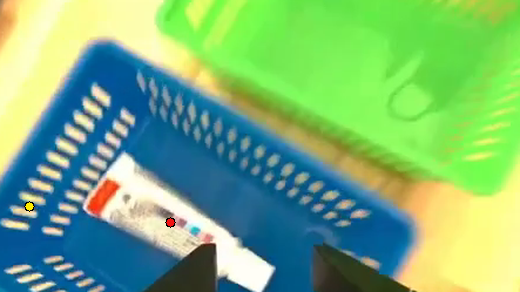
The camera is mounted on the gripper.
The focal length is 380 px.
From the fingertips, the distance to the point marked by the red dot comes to 3.5 inches.
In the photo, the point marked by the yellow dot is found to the left of the gripper.
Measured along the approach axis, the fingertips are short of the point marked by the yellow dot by 2.6 inches.
